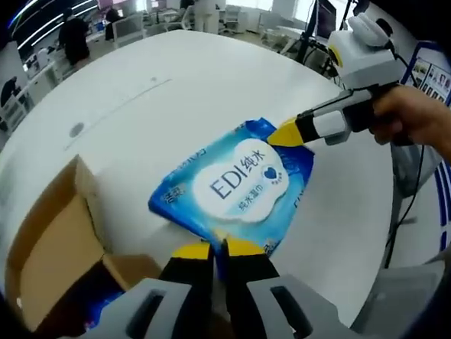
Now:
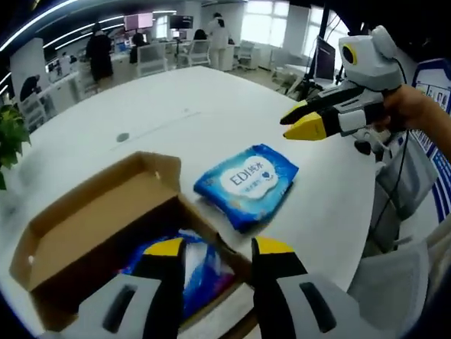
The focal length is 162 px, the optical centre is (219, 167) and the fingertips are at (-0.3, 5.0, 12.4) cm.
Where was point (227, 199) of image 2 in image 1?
[206, 228]
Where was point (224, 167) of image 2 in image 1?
[198, 164]
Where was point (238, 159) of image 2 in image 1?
[223, 147]
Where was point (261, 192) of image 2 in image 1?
[267, 208]
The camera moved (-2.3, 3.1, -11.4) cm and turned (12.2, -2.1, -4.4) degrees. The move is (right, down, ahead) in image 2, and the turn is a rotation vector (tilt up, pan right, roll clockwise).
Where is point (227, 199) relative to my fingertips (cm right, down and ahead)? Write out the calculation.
Same point in image 1: (206, 228)
Lens distortion: small
Without the rotation = (206, 228) rotated by (-12.2, 2.1, 4.4) degrees = (204, 270)
Disparity in y = 270 - 199 = 71 px
Pixels from centre = 270 - 167 = 103 px
Depth = (focal length * move down - pixels from centre * move ahead) / disparity = (162 * 3.1 - 103 * (-11.4)) / 71 = (502.2 - (-1174.2)) / 71 = 1676.4 / 71 = 23.6 cm
Right of the camera = (x - centre x) * depth / focal length = (227 - 219) * 23.6 / 162 = 1.2 cm
Down from the camera = (y - centre y) * depth / focal length = (199 - 167) * 23.6 / 162 = 4.7 cm
Offset = (right, down, depth) - fingertips = (1.2, 4.7, 23.6) - (-0.3, 5.0, 12.4) = (1.5, -0.3, 11.2) cm
Would closing now pinch that exact spot? no
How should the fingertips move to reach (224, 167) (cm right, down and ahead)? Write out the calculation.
Same point in image 1: (198, 164)
Lens distortion: small
Without the rotation = (198, 164) rotated by (-12.2, 2.1, 4.4) degrees = (203, 197)
Disparity in y = 197 - 167 = 30 px
Pixels from centre = 197 - 167 = 30 px
Depth = (focal length * move down - pixels from centre * move ahead) / disparity = (162 * 3.1 - 30 * (-11.4)) / 30 = (502.2 - (-342)) / 30 = 844.2 / 30 = 28.1 cm
Right of the camera = (x - centre x) * depth / focal length = (224 - 219) * 28.1 / 162 = 0.9 cm
Down from the camera = (y - centre y) * depth / focal length = (167 - 167) * 28.1 / 162 = 0.0 cm
Offset = (right, down, depth) - fingertips = (0.9, 0.0, 28.1) - (-0.3, 5.0, 12.4) = (1.2, -5.0, 15.7) cm
Would closing now pinch that exact spot? no
